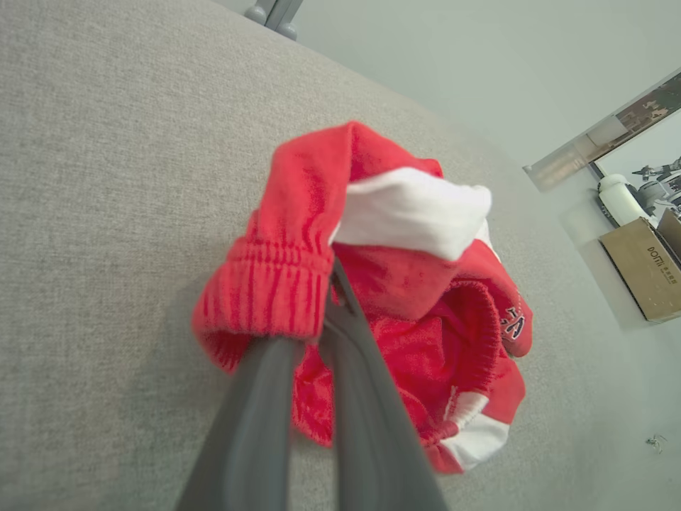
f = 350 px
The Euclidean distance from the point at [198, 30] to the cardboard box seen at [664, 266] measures 2734 mm.
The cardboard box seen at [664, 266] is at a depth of 2125 mm.
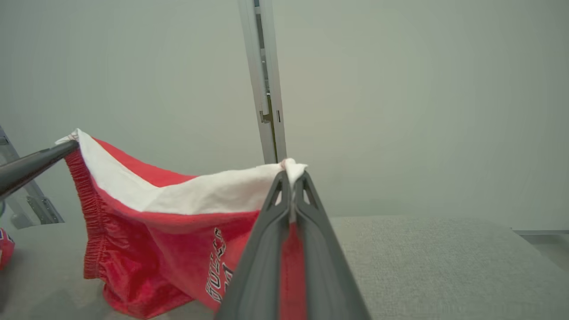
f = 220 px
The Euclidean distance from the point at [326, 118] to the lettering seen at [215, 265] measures 535 mm.
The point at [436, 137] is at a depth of 612 mm.
